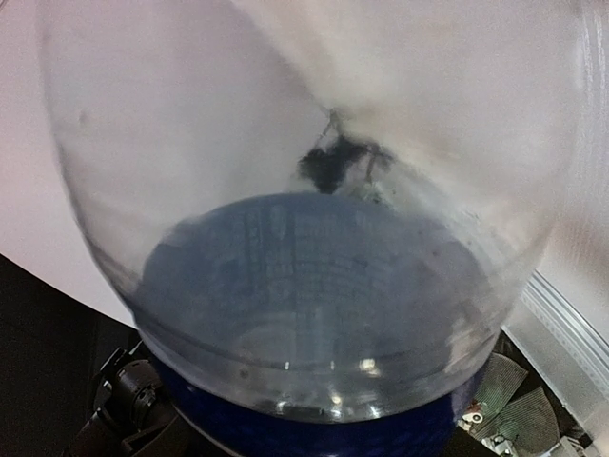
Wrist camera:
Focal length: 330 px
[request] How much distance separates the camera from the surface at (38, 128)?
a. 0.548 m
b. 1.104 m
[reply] a
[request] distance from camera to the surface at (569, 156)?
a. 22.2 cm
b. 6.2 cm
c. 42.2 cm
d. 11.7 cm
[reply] d
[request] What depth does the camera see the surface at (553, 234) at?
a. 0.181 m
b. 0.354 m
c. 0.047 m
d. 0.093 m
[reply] a
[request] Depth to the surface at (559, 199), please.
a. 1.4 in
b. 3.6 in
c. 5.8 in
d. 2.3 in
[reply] c
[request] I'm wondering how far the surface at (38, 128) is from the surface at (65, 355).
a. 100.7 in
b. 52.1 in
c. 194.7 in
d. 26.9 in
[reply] b
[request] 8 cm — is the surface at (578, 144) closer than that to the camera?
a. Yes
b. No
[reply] b
